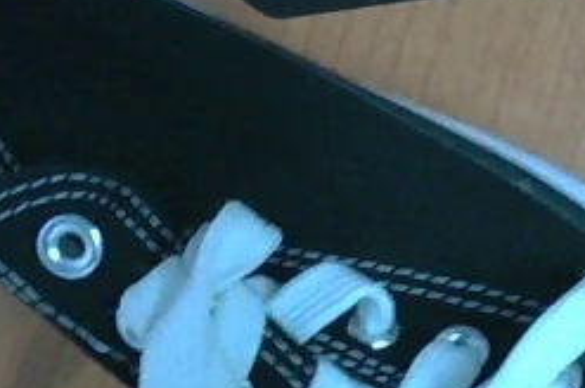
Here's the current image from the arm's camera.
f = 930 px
**Question:** I want to know how far the shoe near (x=446, y=374) is from the camera.
**Answer:** Roughly 15.6 centimetres from the viewpoint.

**Question:** How much jaw opening does the metal eyelet near (x=72, y=240) require?
**Answer:** Around 1.0 centimetres, I'd say.

